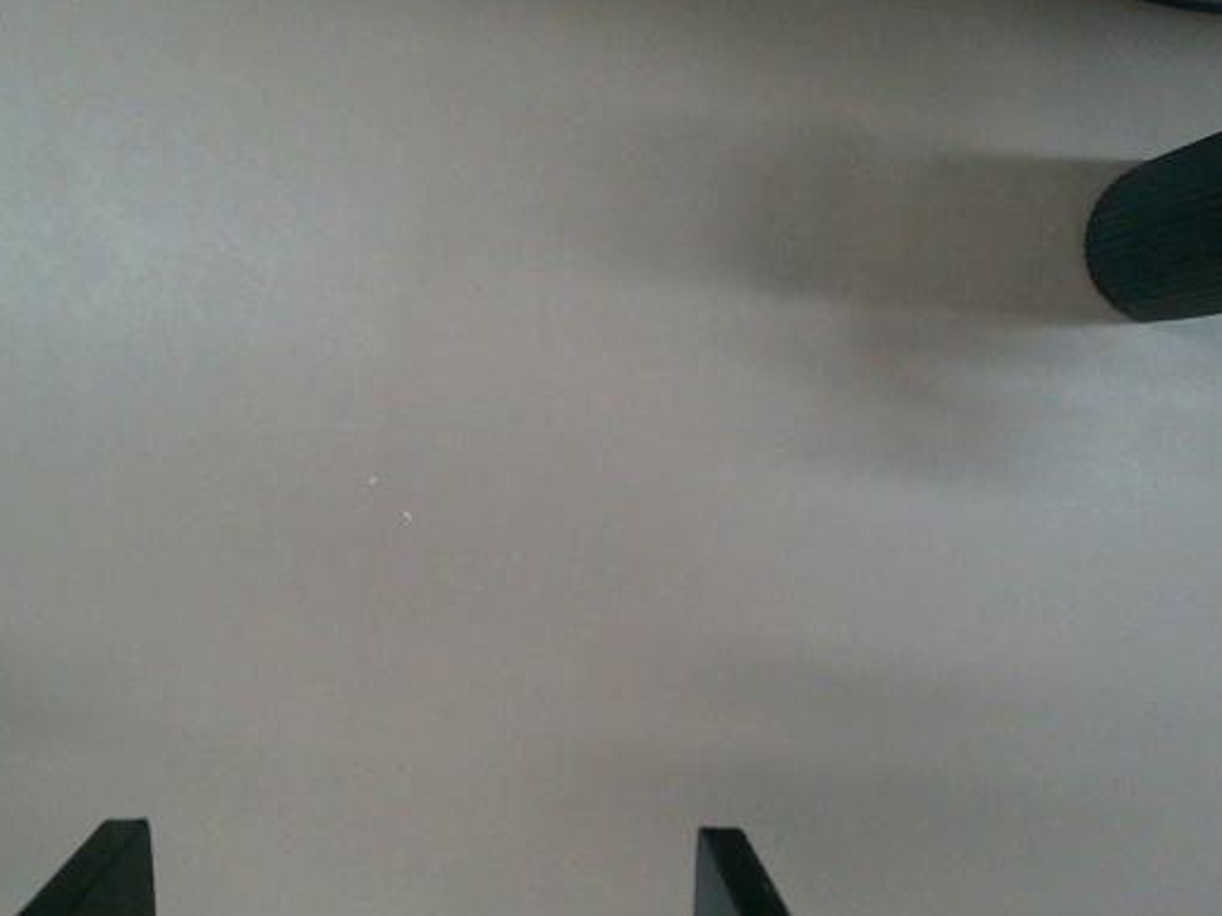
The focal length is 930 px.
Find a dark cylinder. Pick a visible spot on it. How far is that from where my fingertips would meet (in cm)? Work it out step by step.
Where the fingertips would meet: at (432, 850), depth ≈ 16.4 cm
Dark cylinder: at (1170, 228), depth ≈ 46.1 cm
Ahead = object depth - fingertip depth = 46.1 - 16.4 = 29.7 cm
Right of the fingertips ≈ 35.2 cm
Down from the fingertips ≈ -20.3 cm
Distance = √(ahead² + right² + down²) = √(29.7² + 35.2² + (-20.3)²) = 50.3 cm
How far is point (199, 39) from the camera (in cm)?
53.7
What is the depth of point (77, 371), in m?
0.559
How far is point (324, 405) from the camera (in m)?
0.562
